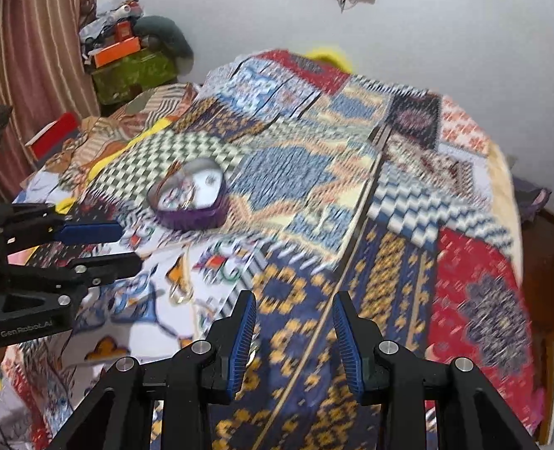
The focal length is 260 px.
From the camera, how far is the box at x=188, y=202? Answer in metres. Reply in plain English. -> From the lens, the box at x=188, y=202 is about 0.276 m away.
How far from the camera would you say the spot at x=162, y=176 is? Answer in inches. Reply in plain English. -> The range from the camera to the spot at x=162, y=176 is 13.3 in.
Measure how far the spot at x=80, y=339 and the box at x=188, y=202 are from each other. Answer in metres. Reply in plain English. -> The distance from the spot at x=80, y=339 to the box at x=188, y=202 is 0.184 m.
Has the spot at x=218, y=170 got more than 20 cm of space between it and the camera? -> yes
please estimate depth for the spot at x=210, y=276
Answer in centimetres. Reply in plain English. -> The spot at x=210, y=276 sits 19.9 cm from the camera.
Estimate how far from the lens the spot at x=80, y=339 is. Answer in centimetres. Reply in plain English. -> The spot at x=80, y=339 is at a depth of 14.3 cm.
